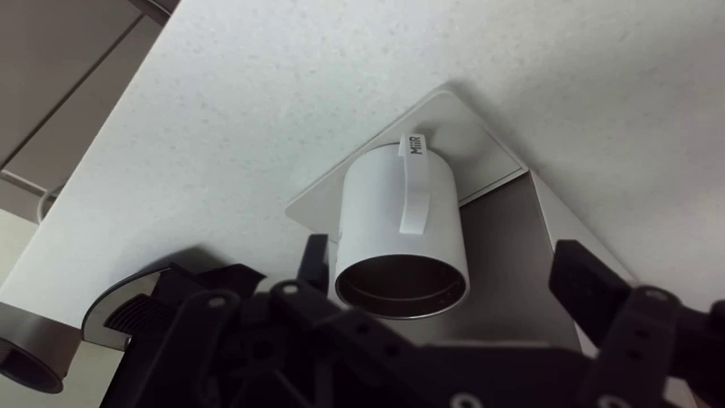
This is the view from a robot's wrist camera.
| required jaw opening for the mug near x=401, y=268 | 8 cm |
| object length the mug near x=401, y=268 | 12 cm |
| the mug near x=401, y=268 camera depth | 30 cm |
